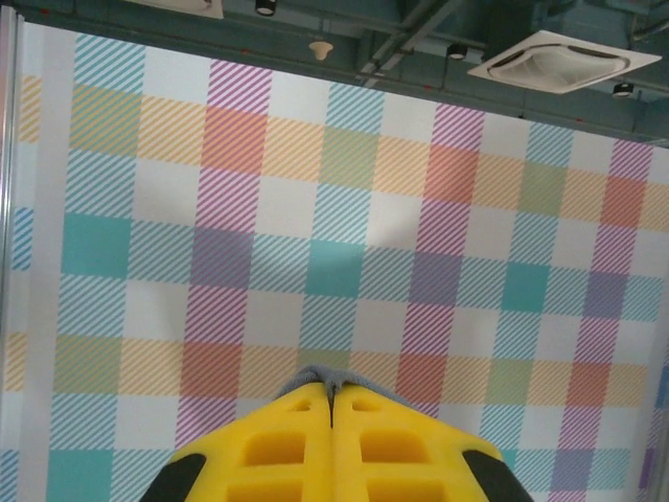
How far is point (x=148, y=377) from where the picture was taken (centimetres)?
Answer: 61.3 cm.
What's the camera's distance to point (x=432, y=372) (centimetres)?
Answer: Roughly 70.6 cm from the viewpoint.
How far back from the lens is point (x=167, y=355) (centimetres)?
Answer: 61.5 cm.
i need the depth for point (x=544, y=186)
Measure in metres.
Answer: Roughly 0.707 m from the viewpoint.
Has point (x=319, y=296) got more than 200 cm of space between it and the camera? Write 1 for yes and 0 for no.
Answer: 0
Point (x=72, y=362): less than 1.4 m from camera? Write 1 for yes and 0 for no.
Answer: 1
